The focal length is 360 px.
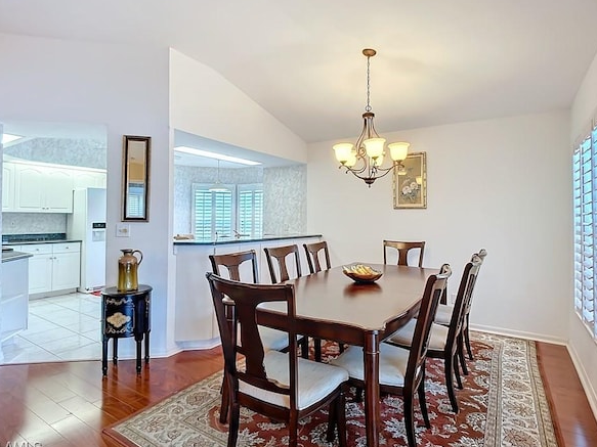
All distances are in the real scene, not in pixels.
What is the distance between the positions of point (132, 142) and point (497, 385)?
11.8 feet

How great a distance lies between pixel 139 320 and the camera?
295 cm

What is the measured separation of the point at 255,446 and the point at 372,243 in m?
3.14

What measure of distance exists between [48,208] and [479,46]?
248 inches

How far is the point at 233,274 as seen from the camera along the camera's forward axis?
8.32 feet

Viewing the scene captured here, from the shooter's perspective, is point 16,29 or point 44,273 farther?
point 44,273

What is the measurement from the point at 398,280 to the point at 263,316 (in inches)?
51.5

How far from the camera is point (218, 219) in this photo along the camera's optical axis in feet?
22.7

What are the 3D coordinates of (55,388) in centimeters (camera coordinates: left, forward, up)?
(178, 262, -121)

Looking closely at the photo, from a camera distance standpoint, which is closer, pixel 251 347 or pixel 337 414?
pixel 251 347

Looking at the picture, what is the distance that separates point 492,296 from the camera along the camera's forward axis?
401 cm

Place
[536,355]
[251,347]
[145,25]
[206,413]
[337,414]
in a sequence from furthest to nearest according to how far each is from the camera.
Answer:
[536,355] → [145,25] → [206,413] → [337,414] → [251,347]

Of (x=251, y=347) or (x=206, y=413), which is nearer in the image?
(x=251, y=347)

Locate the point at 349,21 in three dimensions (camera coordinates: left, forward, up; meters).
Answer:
(-0.37, 2.60, 1.48)

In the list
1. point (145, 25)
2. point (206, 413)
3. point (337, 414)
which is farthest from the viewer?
point (145, 25)

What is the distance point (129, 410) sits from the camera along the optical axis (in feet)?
7.68

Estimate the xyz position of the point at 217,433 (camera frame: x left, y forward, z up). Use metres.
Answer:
(0.47, 2.11, -1.23)

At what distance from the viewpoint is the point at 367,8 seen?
7.98ft

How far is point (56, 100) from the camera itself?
9.98 feet

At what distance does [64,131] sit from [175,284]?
182 cm

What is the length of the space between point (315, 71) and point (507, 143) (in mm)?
2220

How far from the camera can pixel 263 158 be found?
4750 millimetres

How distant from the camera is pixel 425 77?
3.28m
